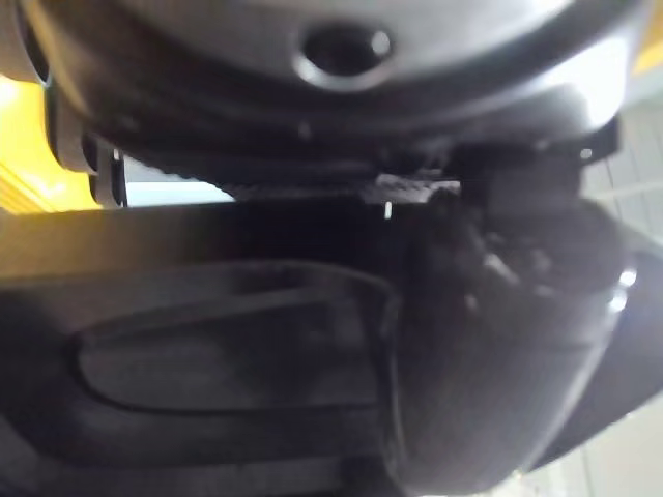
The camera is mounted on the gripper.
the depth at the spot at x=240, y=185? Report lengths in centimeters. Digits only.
6

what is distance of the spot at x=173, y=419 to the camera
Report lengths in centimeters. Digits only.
11

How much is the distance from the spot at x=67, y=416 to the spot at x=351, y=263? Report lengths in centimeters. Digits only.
11

